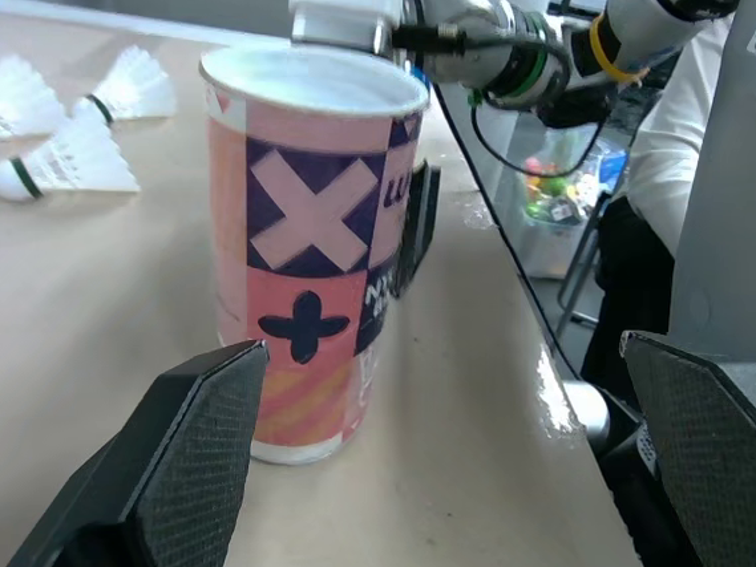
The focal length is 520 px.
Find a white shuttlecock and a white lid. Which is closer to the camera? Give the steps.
White shuttlecock: pixel (25, 108), depth ≈ 38.5 cm
White lid: pixel (303, 77), depth ≈ 15.3 cm
Comparison: 15.3 < 38.5
Closer: white lid
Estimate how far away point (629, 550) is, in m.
0.209
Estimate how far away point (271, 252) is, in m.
0.158
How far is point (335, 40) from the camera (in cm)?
23.0
